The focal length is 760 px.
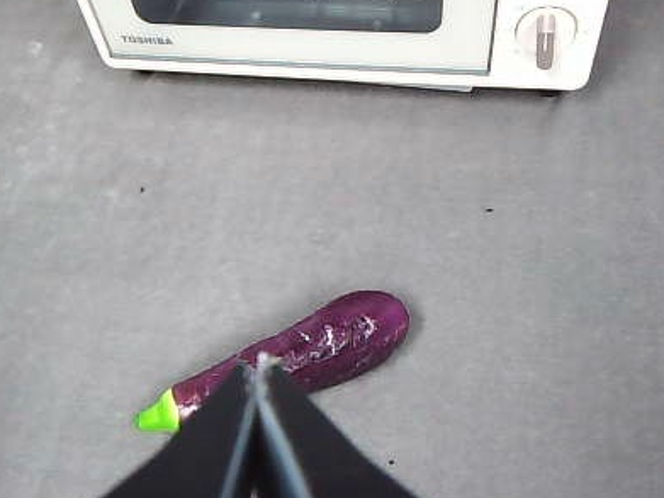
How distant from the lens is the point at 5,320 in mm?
497

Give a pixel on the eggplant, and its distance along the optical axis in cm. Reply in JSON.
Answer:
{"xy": [292, 356], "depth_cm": 42.7}

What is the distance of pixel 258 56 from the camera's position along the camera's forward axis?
0.566 metres

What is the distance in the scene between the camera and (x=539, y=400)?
451 millimetres

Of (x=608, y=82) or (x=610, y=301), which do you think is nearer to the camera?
(x=610, y=301)

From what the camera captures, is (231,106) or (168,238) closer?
(168,238)

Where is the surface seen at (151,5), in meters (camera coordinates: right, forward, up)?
(-0.130, 0.542, 0.176)

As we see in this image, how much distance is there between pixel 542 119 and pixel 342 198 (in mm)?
158

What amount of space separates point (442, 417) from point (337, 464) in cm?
36.5

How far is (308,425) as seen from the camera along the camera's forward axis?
0.105 metres

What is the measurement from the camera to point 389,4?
1.687 feet

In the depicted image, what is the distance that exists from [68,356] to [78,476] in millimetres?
80

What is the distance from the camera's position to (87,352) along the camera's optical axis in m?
0.481

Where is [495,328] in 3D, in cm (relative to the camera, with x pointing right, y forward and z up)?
(9.8, 47.8, -4.8)

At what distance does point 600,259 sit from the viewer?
50.2 centimetres

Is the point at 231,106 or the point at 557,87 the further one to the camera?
the point at 231,106

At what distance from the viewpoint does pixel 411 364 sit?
1.531 ft

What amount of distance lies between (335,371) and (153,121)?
0.271m
